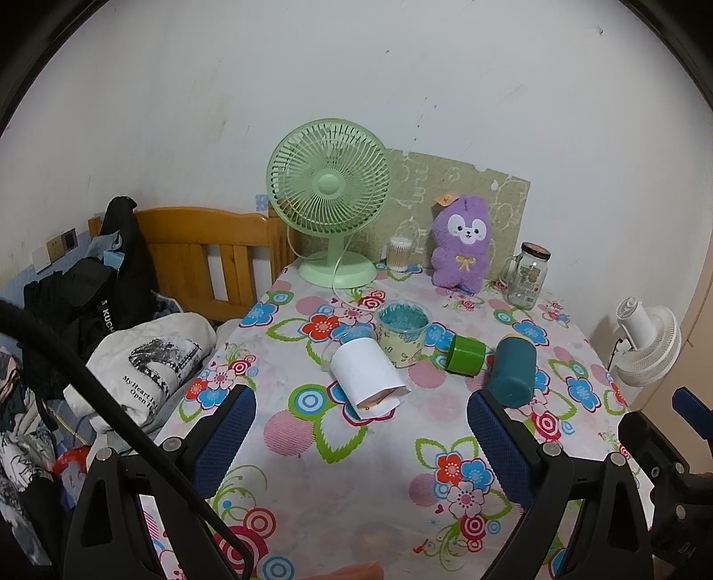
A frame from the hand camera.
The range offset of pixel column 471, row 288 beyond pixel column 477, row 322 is 9.5 cm.
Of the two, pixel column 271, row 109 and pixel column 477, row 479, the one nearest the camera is pixel column 477, row 479.
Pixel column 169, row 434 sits 23.7 cm from the camera.
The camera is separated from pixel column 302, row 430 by 27.8 cm.
